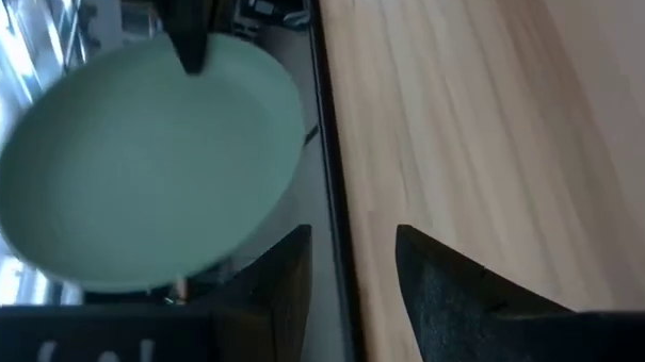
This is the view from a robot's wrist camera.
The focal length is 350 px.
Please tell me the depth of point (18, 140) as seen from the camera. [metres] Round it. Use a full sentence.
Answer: The distance between the lens and point (18, 140) is 0.24 metres.
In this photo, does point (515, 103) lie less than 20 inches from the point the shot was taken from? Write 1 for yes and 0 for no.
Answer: 1
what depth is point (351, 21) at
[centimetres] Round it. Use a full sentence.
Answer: From where the picture was taken, point (351, 21) is about 46 centimetres away.
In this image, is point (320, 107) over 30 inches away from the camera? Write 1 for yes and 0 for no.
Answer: 0
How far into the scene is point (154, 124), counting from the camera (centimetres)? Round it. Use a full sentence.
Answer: The camera sees point (154, 124) at a depth of 26 centimetres.
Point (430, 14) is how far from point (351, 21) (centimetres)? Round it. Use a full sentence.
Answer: A string stretched from point (351, 21) to point (430, 14) would measure 17 centimetres.
